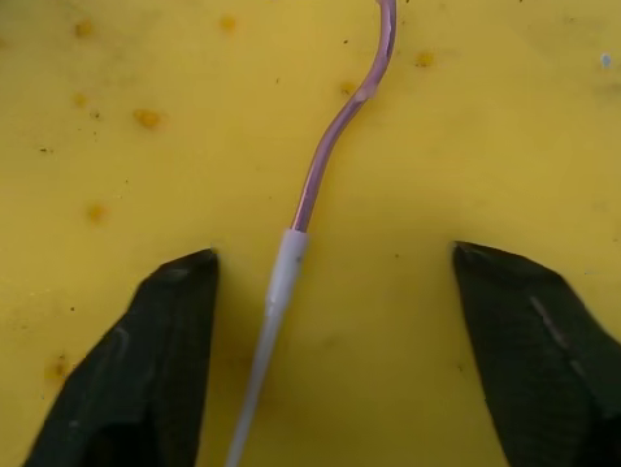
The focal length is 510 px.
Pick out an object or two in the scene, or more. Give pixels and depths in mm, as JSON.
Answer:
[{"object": "brownish-pink candle", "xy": [334, 133], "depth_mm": 107}]

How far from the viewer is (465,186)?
0.354ft

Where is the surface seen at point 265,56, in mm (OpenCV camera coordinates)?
(-10, -41, 115)

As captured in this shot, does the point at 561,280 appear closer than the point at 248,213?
Yes

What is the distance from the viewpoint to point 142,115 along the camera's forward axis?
114 mm

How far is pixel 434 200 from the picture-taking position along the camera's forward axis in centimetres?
10.7

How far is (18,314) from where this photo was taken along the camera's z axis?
104 mm

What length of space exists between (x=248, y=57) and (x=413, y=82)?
38 millimetres

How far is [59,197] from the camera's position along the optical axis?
0.361 feet

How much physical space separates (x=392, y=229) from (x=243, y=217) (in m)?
0.03

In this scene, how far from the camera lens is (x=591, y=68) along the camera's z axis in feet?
0.38

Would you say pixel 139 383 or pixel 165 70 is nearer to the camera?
pixel 139 383

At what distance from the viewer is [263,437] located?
9.6 centimetres

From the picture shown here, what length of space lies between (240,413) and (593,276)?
7.6 centimetres

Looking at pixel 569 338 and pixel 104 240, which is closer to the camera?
pixel 569 338

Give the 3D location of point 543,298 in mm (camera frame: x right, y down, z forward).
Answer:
(35, 10, 78)

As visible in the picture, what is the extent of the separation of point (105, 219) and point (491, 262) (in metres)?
0.08

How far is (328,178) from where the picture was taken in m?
0.11
